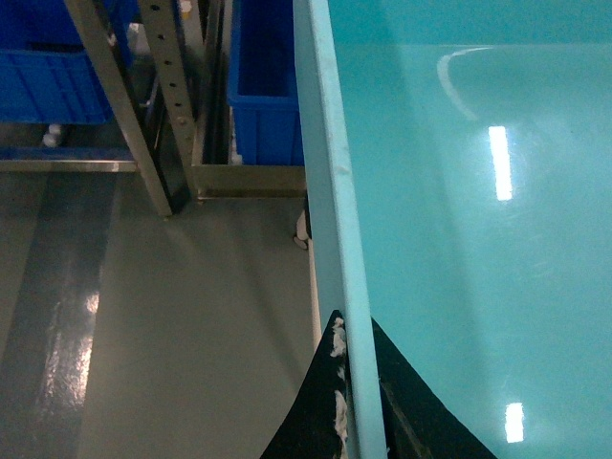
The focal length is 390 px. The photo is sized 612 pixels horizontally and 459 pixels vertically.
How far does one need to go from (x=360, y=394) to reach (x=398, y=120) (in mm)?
143

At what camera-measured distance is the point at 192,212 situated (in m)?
1.058

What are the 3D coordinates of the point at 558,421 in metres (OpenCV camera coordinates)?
(0.100, 0.075, 0.158)

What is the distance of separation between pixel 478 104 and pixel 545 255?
3.14 inches

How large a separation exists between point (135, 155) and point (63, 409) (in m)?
0.582

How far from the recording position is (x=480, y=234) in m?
0.174

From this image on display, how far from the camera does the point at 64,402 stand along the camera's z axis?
0.853 metres

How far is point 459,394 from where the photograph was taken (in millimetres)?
155

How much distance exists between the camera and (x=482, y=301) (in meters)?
0.166

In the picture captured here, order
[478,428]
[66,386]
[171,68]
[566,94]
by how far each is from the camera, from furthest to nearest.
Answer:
1. [66,386]
2. [171,68]
3. [566,94]
4. [478,428]

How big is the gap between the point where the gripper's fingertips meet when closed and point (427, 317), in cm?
7.2

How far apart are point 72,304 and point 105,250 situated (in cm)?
15.4

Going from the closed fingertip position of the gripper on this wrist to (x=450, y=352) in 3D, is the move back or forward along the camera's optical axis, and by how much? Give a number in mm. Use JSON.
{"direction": "forward", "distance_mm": 58}

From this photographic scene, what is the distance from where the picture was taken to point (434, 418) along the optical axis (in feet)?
0.214

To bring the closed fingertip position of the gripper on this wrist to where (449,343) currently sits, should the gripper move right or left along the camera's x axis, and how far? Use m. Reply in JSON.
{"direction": "right", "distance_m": 0.047}

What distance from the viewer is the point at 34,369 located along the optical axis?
2.868ft

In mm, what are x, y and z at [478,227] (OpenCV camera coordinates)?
(75, -5, 175)

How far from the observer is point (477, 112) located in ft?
0.624

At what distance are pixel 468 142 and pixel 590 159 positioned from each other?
0.066 metres

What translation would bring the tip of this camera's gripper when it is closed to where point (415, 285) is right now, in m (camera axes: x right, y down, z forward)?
(0.034, -0.002, 0.063)

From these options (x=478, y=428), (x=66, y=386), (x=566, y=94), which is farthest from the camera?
(x=66, y=386)

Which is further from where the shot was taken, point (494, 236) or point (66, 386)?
point (66, 386)

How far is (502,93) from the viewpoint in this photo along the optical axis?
195 mm

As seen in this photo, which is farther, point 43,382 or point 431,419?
point 43,382

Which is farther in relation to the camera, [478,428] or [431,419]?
[478,428]

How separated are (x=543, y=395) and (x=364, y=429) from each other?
127 mm

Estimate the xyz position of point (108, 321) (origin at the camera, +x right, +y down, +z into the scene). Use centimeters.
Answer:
(-48.3, 19.8, 90.9)
